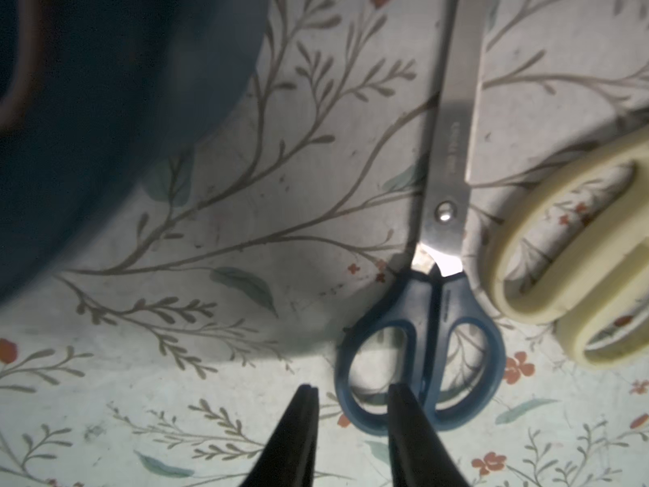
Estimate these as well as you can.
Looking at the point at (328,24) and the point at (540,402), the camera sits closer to the point at (328,24).
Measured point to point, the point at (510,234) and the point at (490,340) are 41 mm apart.
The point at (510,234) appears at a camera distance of 82 mm.
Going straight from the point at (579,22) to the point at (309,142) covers 79 mm.
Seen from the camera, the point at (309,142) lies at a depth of 80 mm.
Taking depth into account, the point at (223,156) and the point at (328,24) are 44 mm apart.
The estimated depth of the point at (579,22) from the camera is 67 mm.
